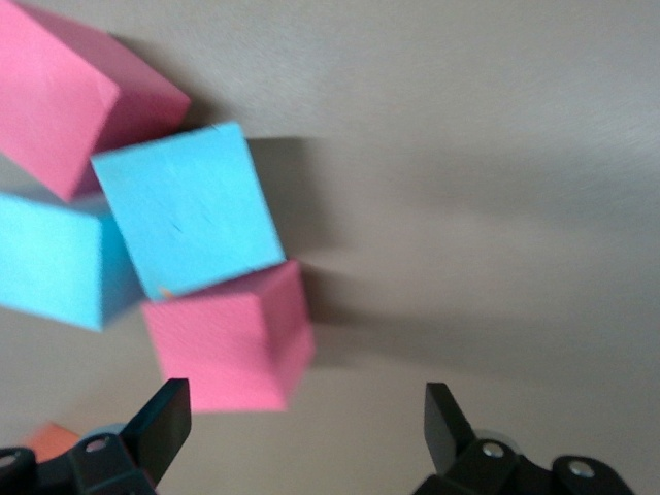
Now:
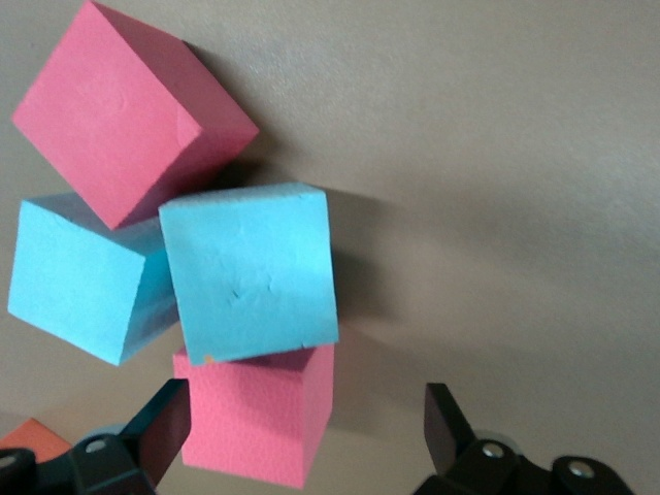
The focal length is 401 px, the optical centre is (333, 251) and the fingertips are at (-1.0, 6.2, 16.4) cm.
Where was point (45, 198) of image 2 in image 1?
[7, 189]
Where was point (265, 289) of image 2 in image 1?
[203, 219]
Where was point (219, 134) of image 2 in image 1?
[143, 97]
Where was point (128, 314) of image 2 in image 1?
[96, 276]
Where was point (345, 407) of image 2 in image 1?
[324, 344]
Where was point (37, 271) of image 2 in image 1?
[12, 258]
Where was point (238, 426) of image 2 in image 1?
[214, 362]
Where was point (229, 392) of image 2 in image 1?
[198, 330]
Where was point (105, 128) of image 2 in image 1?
[40, 108]
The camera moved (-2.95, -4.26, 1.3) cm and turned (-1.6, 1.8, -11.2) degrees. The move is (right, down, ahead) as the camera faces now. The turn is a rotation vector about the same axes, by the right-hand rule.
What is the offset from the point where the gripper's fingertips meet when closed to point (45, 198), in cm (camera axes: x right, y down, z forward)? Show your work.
In image 1: (7, 189)
Lens distortion: small
Corrected for the turn = (7, 189) rotated by (1.6, -1.8, 11.2) degrees = (3, 110)
Disparity in y = 110 - 198 = -88 px
Pixels from centre = 110 - 251 = -141 px
Depth = (focal length · move down - pixels from centre · move ahead) / disparity = (401 · (-4.26) - (-141) · 1.3) / (-88) = (-1708.26 - (-183.3)) / (-88) = -1524.96 / (-88) = 17.3 cm
Right of the camera = (x - centre x) · depth / focal length = (45 - 333) · 17.3 / 401 = -12.4 cm
Down from the camera = (y - centre y) · depth / focal length = (198 - 251) · 17.3 / 401 = -2.3 cm
Offset = (right, down, depth) - fingertips = (-12.4, -2.3, 17.3) - (-1.0, 6.2, 16.4) = (-11.4, -8.5, 0.9) cm
Would the fingertips close on that exact spot? no
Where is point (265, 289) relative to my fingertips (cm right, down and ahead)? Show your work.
In image 1: (203, 219)
Lens distortion: small
Corrected for the turn = (203, 219) rotated by (1.6, -1.8, 11.2) degrees = (198, 181)
Disparity in y = 181 - 289 = -108 px
Pixels from centre = 181 - 251 = -70 px
Depth = (focal length · move down - pixels from centre · move ahead) / disparity = (401 · (-4.26) - (-70) · 1.3) / (-108) = (-1708.26 - (-91)) / (-108) = -1617.26 / (-108) = 15.0 cm
Right of the camera = (x - centre x) · depth / focal length = (265 - 333) · 15.0 / 401 = -2.5 cm
Down from the camera = (y - centre y) · depth / focal length = (289 - 251) · 15.0 / 401 = 1.4 cm
Offset = (right, down, depth) - fingertips = (-2.5, 1.4, 15.0) - (-1.0, 6.2, 16.4) = (-1.5, -4.8, -1.4) cm
Would the fingertips close on that exact spot? no
